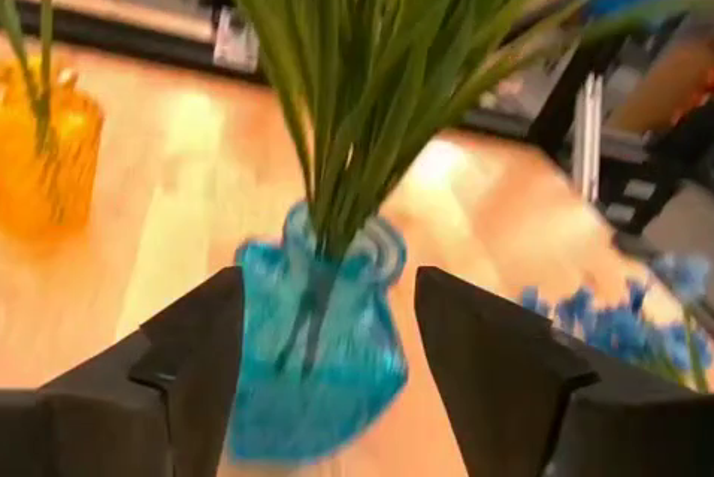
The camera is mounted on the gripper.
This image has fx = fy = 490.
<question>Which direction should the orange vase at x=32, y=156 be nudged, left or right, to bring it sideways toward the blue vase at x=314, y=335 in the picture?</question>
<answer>Right.</answer>
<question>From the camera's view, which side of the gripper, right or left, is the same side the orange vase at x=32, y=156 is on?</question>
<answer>Left.</answer>
